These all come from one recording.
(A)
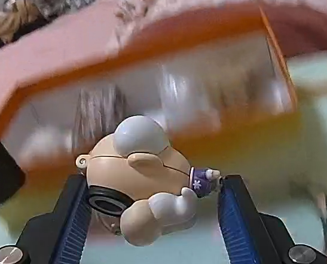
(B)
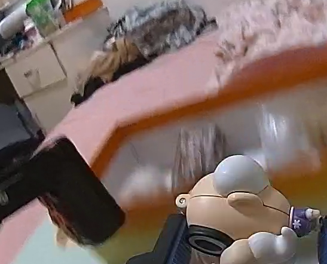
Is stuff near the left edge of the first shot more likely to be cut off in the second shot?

No.

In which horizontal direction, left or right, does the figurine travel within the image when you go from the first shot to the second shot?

Right.

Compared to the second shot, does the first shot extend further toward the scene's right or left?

Right.

